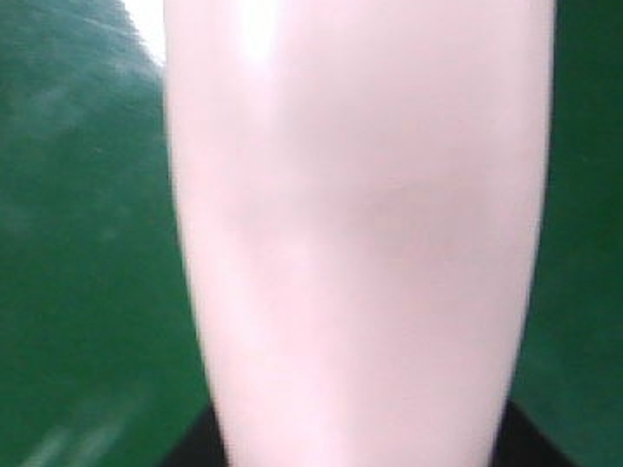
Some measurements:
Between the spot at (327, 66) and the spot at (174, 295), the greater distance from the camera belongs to the spot at (174, 295).
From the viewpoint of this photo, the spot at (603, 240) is 20.3 centimetres away.
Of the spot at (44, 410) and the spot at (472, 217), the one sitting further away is the spot at (44, 410).
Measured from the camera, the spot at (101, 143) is 20.9 centimetres away.
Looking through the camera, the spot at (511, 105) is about 8.2 centimetres away.
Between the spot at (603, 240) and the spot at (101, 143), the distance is 12.3 centimetres.
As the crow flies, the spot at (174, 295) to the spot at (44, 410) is 4.7 centimetres.
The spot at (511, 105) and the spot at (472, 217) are 1.2 centimetres apart.
